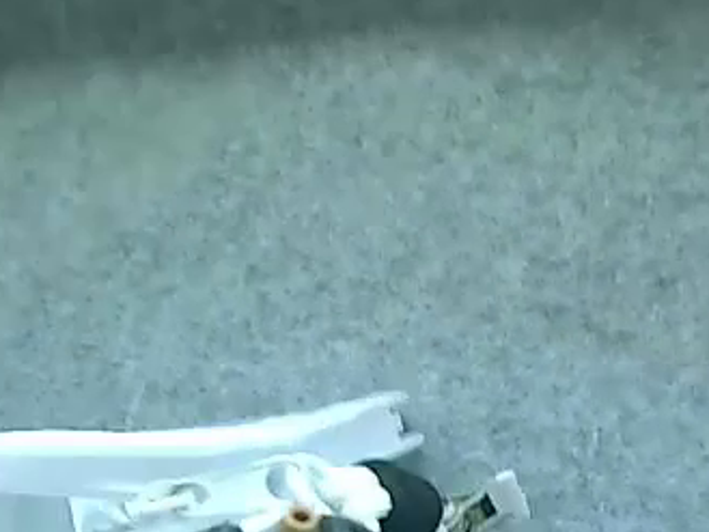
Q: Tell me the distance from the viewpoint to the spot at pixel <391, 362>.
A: 383 mm.
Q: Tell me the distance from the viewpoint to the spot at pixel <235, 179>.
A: 451 mm.
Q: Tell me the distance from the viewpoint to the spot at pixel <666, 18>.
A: 406 mm.
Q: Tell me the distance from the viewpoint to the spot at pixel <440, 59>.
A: 438 mm.
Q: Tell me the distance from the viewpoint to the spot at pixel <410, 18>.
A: 453 mm.
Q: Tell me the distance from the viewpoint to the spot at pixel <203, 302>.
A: 429 mm.
